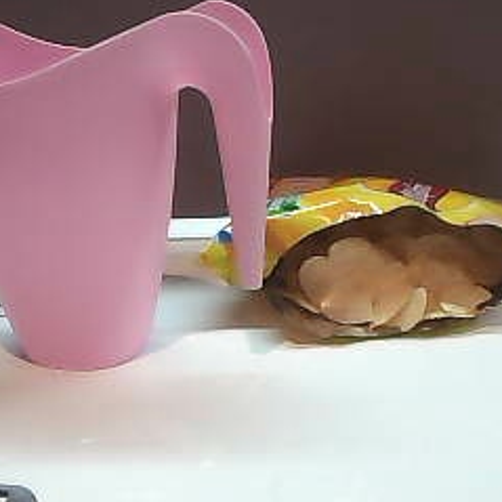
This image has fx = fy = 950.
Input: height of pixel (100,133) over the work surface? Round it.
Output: 15 centimeters
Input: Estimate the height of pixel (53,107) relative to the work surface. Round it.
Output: 17 centimeters
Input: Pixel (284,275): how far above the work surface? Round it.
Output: 3 centimeters
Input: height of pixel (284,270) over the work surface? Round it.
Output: 3 centimeters
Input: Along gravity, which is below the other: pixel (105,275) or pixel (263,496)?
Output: pixel (263,496)
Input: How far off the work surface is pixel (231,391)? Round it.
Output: 0 centimeters
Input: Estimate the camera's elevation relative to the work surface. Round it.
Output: 26 centimeters
